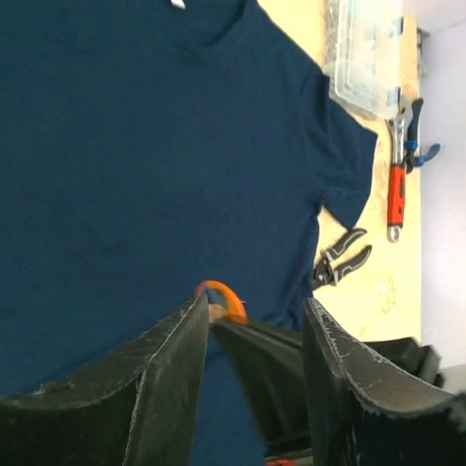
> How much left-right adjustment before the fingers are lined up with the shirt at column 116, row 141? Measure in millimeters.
Roughly 149 millimeters to the left.
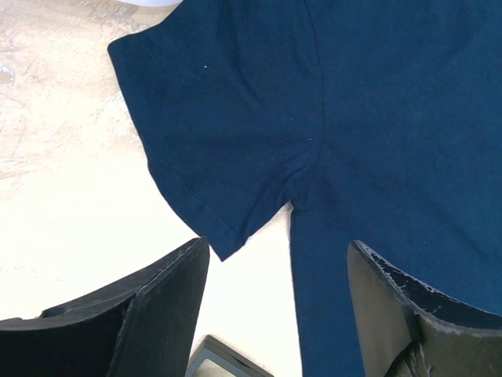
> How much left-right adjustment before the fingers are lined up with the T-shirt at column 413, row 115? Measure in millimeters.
Roughly 105 millimeters to the right.
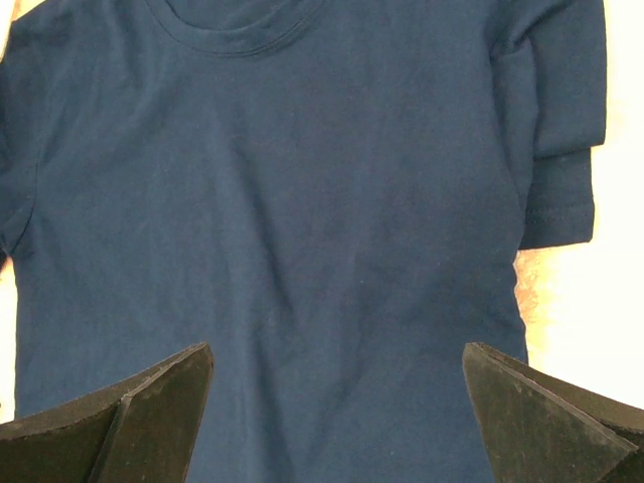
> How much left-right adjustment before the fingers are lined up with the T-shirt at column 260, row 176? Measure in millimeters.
Roughly 53 millimeters to the left.
